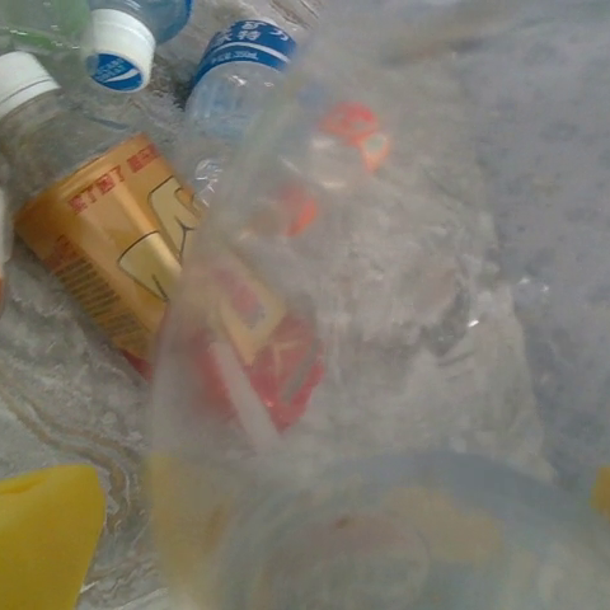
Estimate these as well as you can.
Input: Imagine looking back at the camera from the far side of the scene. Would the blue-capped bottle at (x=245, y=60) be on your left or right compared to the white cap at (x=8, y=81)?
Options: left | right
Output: left
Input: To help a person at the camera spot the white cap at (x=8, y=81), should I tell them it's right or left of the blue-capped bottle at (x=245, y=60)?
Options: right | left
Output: left
